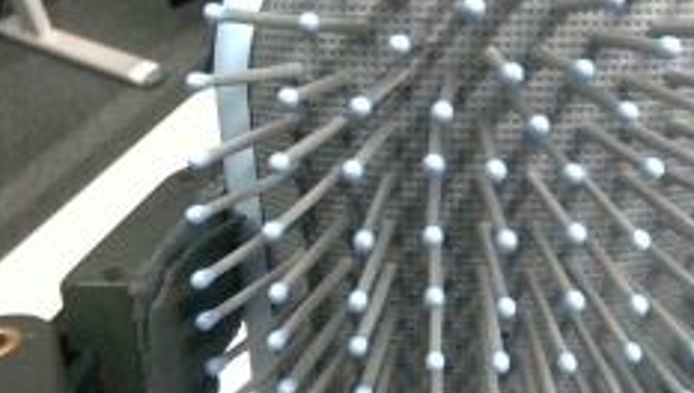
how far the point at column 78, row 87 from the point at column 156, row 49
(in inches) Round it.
My estimate is 8 inches.
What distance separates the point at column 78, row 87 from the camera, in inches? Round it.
I'd say 61 inches.
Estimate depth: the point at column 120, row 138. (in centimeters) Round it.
Looks like 142 centimeters.
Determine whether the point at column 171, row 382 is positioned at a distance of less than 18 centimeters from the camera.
Yes
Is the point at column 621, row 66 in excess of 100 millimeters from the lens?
No
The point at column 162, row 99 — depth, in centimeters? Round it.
The depth is 150 centimeters.
